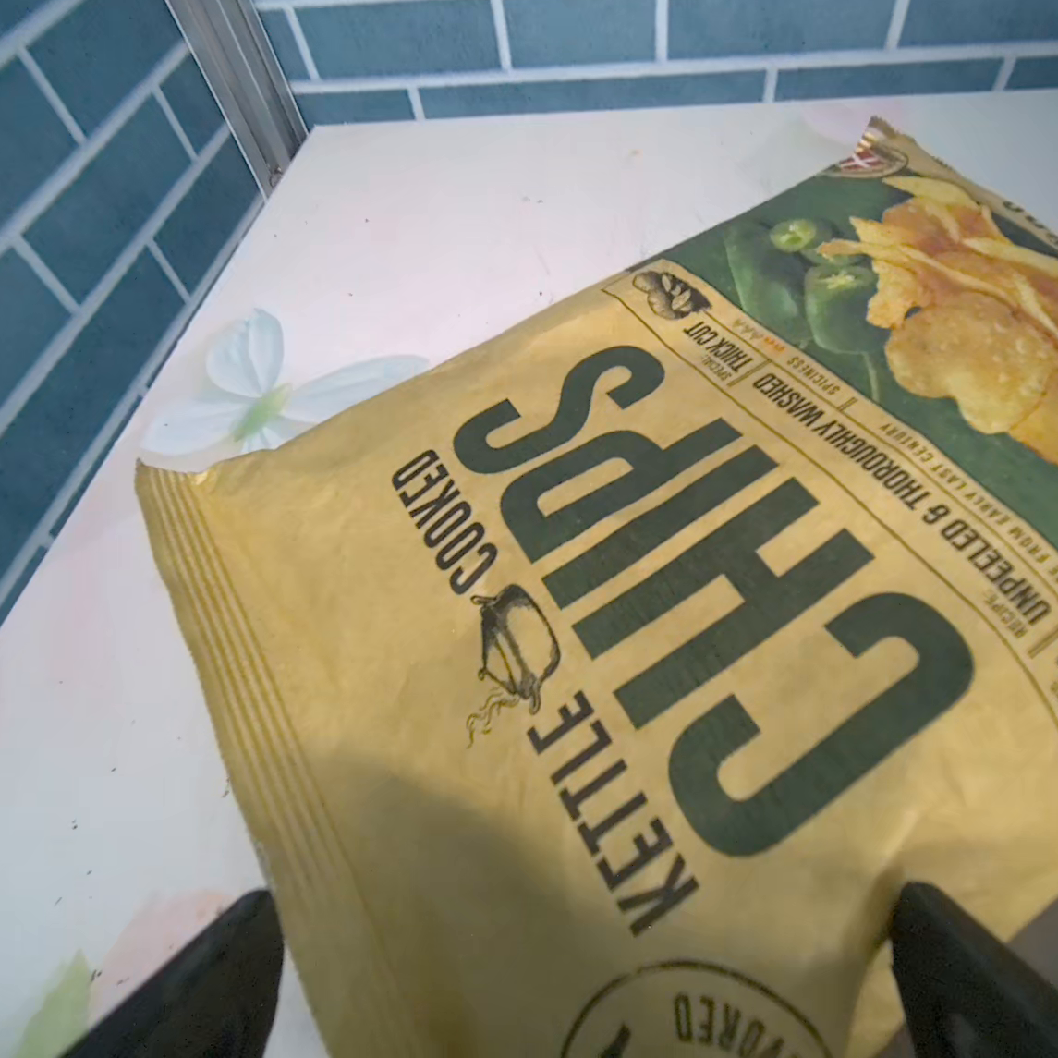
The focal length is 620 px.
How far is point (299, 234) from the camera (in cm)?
32.0
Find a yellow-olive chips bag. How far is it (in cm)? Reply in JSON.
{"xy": [831, 575], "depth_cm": 11.4}
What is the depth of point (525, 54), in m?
0.36
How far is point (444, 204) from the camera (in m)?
0.32
